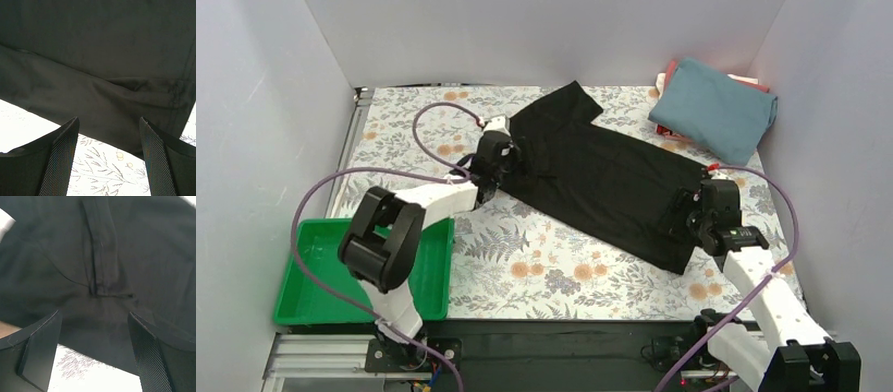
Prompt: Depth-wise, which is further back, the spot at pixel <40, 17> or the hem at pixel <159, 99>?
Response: the spot at pixel <40, 17>

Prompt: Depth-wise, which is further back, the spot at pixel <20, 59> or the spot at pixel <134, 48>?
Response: the spot at pixel <20, 59>

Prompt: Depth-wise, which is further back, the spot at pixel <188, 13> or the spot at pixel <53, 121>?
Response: the spot at pixel <53, 121>

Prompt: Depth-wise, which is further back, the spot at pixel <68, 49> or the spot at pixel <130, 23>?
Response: the spot at pixel <68, 49>

